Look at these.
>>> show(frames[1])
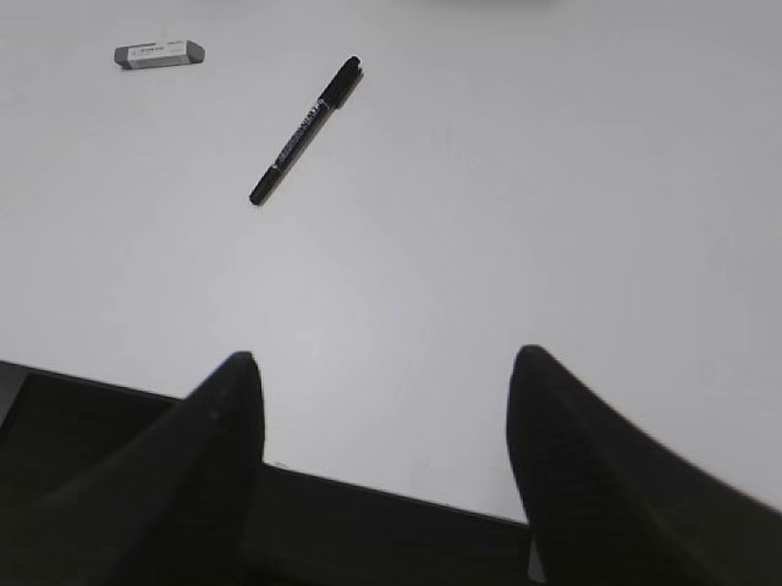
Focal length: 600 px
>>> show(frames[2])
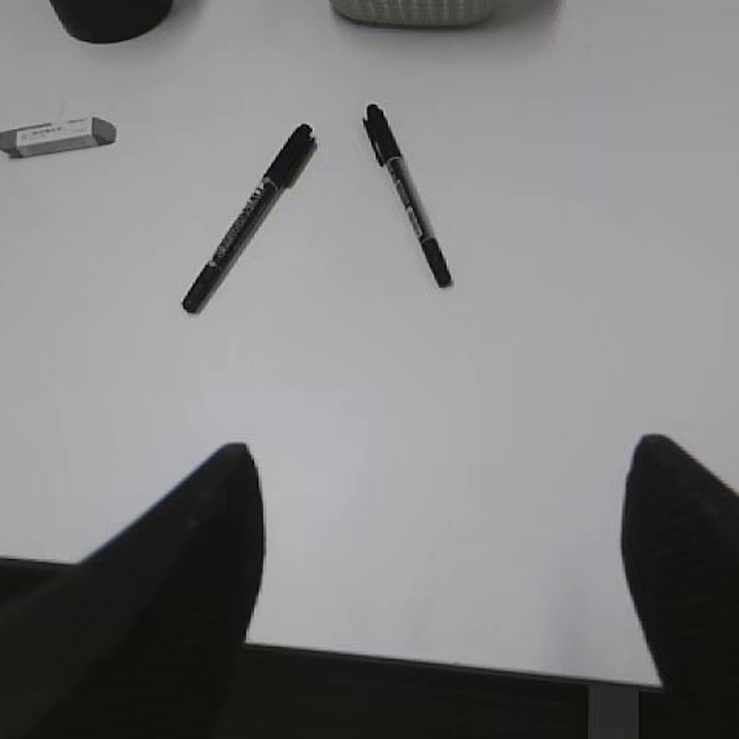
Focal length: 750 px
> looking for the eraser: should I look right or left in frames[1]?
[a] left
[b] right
[a] left
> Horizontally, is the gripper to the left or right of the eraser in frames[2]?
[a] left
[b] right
[b] right
